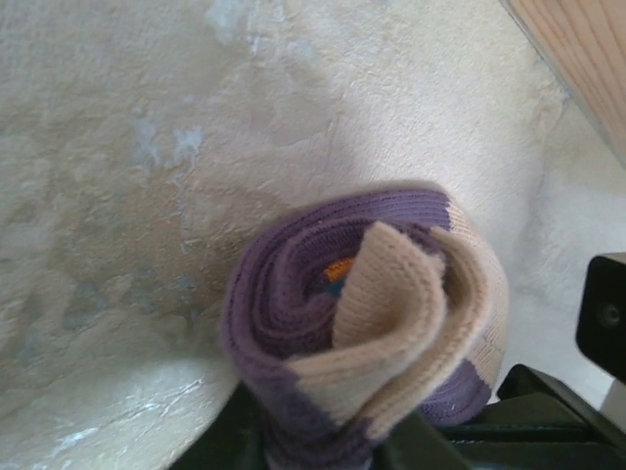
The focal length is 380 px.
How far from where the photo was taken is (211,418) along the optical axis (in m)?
0.107

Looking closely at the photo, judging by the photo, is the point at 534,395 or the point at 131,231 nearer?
the point at 131,231

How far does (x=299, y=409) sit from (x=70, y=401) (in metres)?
0.055

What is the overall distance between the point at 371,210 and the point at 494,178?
7.1cm

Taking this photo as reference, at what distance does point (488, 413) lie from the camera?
127 mm

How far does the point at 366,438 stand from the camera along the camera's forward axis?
6.2 cm

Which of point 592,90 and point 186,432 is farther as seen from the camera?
point 592,90

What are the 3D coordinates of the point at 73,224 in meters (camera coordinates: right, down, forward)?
(-0.046, -0.002, 0.073)

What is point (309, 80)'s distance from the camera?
0.093 m

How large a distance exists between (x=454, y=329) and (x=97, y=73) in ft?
0.264

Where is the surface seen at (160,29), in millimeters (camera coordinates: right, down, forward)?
(-28, -39, 72)

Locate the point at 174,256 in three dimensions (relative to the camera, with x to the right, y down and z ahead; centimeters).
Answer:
(-3.1, 0.5, 8.7)

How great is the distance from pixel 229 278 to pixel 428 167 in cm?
7.6

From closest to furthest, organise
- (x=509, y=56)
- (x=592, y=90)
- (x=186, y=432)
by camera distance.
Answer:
(x=186, y=432), (x=509, y=56), (x=592, y=90)

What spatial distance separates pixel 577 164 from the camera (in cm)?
19.4

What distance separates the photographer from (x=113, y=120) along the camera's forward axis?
72mm

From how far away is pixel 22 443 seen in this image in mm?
80

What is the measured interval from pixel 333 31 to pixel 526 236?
5.72 inches

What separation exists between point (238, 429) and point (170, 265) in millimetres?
41

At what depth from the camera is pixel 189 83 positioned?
7.8 centimetres

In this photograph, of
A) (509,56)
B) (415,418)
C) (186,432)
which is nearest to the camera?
(415,418)

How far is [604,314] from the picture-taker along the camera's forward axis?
134 mm

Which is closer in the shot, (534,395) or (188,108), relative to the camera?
(188,108)
